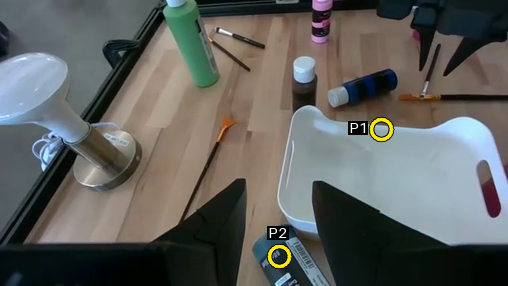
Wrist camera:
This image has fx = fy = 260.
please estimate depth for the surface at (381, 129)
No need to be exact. 0.30 m
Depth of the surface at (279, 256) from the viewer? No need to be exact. 0.24 m
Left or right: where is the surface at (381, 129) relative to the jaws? Right
